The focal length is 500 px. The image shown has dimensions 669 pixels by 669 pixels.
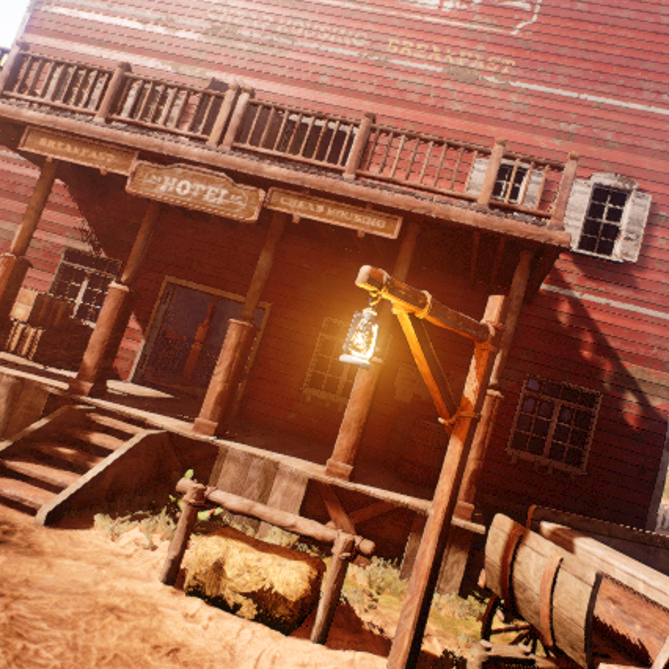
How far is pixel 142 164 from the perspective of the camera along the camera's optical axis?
7.66 metres

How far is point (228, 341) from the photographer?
743 centimetres

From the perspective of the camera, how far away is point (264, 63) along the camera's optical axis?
447 inches

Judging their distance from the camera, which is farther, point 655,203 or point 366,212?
point 655,203

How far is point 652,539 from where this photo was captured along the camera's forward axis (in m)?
4.70

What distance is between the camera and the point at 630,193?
29.4 ft

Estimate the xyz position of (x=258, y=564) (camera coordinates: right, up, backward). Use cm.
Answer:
(-66, -207, -465)

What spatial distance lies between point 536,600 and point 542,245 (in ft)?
14.1

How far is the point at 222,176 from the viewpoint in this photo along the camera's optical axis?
732cm

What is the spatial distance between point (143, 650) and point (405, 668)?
6.71 ft

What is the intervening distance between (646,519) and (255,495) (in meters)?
6.60

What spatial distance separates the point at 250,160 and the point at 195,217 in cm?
423

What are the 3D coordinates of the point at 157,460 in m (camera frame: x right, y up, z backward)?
(-2.32, -1.70, -7.15)

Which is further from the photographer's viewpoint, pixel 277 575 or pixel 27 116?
pixel 27 116

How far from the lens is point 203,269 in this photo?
35.7 feet

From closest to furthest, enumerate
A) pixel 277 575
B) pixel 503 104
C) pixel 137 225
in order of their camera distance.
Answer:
pixel 277 575 → pixel 503 104 → pixel 137 225

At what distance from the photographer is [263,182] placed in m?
8.04

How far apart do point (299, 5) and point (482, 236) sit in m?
7.84

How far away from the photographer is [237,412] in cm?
1013

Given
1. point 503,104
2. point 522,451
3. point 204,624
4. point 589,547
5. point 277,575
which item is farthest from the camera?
point 503,104

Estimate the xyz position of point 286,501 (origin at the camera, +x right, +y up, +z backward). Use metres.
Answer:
(-0.59, -2.19, -6.71)

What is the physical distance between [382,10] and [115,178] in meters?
6.67
